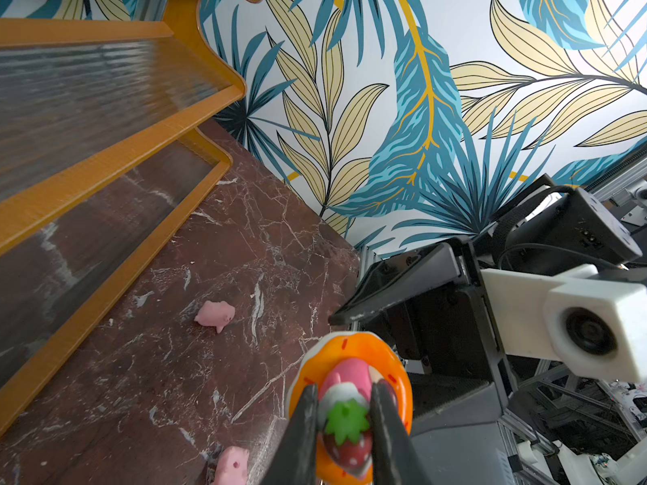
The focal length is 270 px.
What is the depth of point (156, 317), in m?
0.33
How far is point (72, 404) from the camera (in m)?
0.24
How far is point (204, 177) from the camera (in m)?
0.53
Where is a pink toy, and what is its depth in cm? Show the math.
Location: (216, 314)
Opposite edges: (202, 306), (228, 322)
Span in pixels = √((228 − 202)² + (322 − 306)²) = 31 px
True span ≈ 3.9 cm
Depth = focal length × true span / span in pixels = 270 × 3.9 / 31 = 34.0 cm
